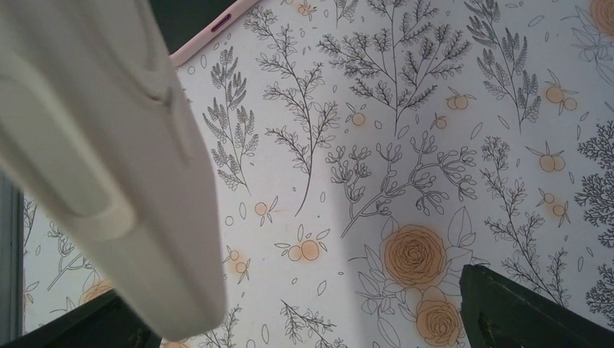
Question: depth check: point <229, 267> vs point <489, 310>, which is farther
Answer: Point <229, 267>, I'd say.

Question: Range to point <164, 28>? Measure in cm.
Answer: It's 22.7 centimetres away.

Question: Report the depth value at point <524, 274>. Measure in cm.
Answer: I'd say 18.6 centimetres.

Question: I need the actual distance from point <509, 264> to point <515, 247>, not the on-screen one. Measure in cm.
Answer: Approximately 1.1 centimetres.

